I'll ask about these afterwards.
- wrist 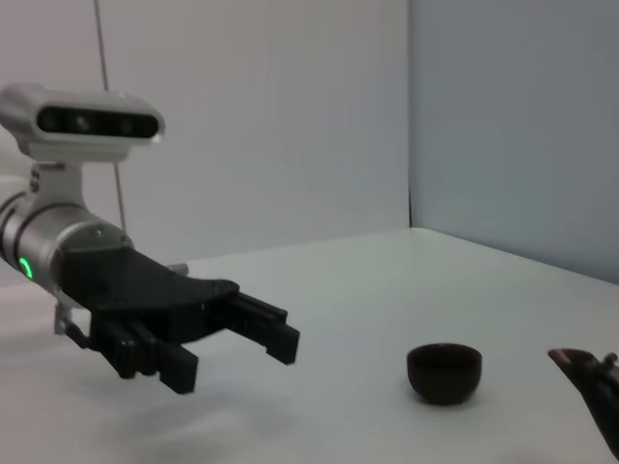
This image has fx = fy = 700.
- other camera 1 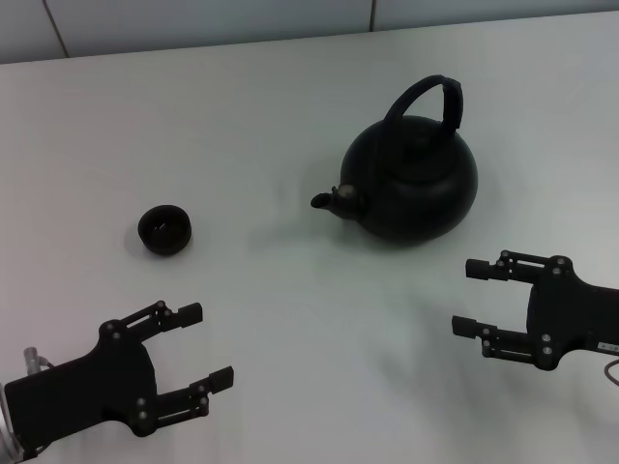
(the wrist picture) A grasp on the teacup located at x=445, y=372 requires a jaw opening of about 0.048 m.
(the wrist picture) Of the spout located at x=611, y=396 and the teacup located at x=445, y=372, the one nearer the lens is the spout.
